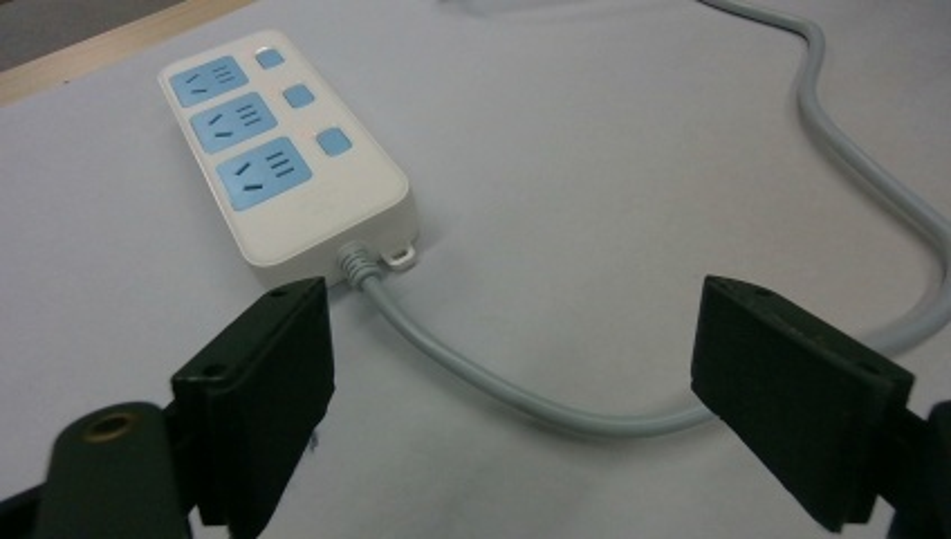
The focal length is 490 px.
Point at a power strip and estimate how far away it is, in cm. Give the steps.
Position in the image: (308, 185)
Edge pixels: (218, 200), (364, 129)
Span in pixels = √((364 − 218)² + (200 − 129)²) = 162 px
True span ≈ 6.8 cm
Distance from the camera = focal length × true span ÷ span in pixels = 490 × 6.8 ÷ 162 = 20.6 cm
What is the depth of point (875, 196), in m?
0.224
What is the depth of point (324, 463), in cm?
16.5
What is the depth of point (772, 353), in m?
0.078
